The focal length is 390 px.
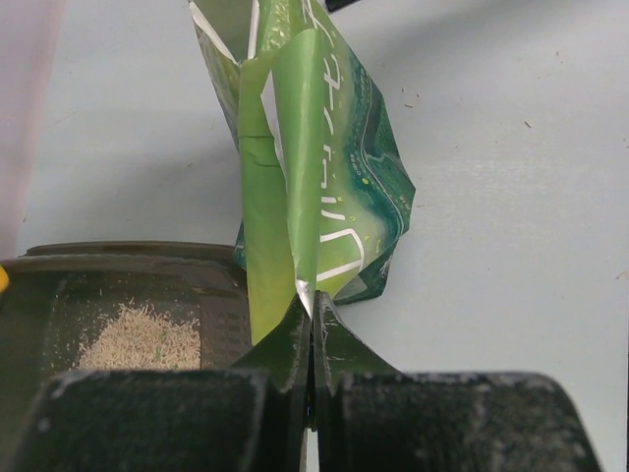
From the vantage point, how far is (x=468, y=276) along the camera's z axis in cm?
33.7

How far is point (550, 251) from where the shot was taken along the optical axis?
1.049 ft

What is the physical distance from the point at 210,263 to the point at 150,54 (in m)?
0.33

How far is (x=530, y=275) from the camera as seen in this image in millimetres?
322

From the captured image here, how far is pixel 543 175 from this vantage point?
0.33 m

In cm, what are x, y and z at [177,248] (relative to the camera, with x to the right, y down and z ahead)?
(-13.4, 0.9, 36.5)

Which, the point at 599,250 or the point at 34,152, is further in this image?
the point at 34,152

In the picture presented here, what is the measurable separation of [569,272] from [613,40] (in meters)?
0.20

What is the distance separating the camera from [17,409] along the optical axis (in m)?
0.42

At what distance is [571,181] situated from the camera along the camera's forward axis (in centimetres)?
32.1

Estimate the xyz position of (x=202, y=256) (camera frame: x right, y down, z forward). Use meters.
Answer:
(-0.104, 0.015, 0.346)

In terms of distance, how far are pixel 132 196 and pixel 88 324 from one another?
162 mm

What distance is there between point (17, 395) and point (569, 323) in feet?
1.84

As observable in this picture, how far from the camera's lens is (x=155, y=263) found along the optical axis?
1.127 feet

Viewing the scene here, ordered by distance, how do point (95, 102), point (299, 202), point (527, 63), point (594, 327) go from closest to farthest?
point (299, 202) → point (594, 327) → point (527, 63) → point (95, 102)

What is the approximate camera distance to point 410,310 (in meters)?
0.35

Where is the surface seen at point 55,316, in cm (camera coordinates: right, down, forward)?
(-32.0, 9.4, 46.4)

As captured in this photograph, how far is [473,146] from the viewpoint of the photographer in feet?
1.15

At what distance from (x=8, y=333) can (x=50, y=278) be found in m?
0.07

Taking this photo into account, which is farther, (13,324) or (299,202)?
(13,324)

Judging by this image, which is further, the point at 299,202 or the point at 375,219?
the point at 375,219

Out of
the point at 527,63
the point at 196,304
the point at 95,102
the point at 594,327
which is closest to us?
the point at 594,327

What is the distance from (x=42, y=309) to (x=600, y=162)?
59.5 centimetres
